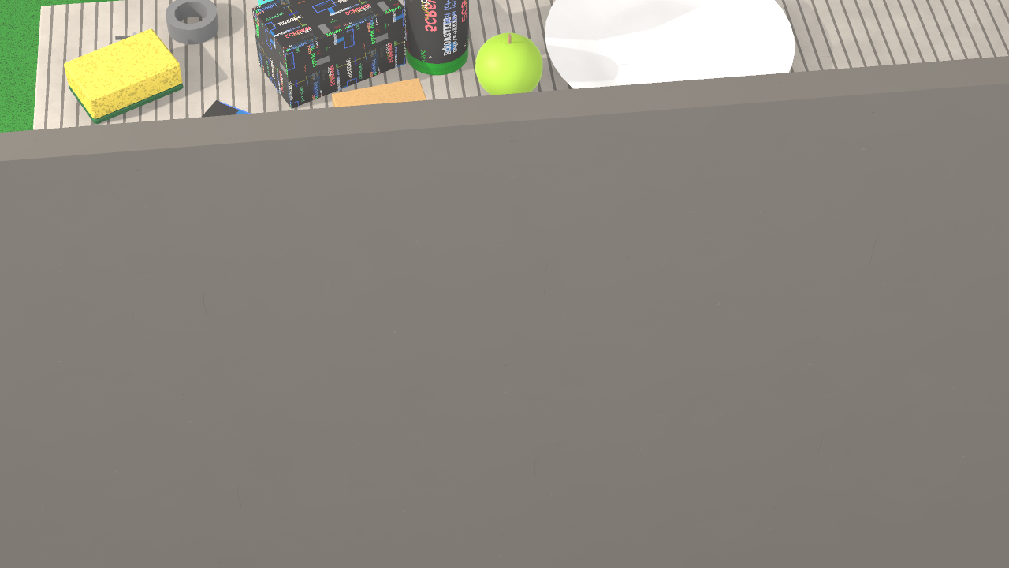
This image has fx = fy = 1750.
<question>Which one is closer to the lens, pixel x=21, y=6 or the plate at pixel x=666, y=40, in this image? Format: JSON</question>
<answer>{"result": "plate at pixel x=666, y=40"}</answer>
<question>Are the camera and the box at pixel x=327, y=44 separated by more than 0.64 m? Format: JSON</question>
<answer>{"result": true}</answer>
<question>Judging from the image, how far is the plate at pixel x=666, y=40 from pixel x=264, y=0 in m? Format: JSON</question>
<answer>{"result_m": 0.39}</answer>
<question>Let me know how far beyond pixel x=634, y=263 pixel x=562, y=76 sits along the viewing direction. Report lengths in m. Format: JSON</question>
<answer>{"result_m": 0.66}</answer>
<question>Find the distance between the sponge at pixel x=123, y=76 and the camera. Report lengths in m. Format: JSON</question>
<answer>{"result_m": 1.62}</answer>
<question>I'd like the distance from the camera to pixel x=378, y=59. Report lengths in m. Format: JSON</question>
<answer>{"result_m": 1.66}</answer>
